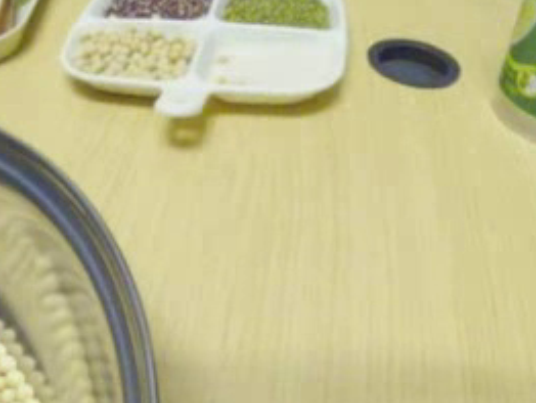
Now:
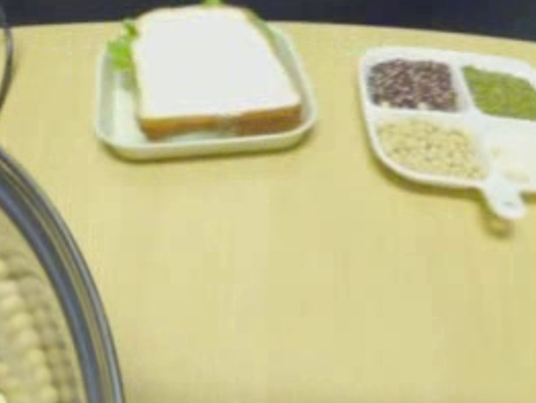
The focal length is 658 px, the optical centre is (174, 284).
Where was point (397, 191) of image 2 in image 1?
[88, 100]
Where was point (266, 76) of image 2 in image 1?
out of view
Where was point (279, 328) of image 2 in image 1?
out of view
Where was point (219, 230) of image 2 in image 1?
out of view
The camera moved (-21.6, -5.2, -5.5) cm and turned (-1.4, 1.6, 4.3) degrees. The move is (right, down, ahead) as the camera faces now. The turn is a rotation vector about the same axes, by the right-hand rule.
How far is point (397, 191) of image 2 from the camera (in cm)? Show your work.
Same point in image 1: (88, 100)
Lens distortion: too large to triangulate
Estimated depth ≈ 40.5 cm
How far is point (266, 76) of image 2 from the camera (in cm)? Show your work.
Same point in image 1: out of view, so can't triangulate
Estimated depth ≈ 42.6 cm
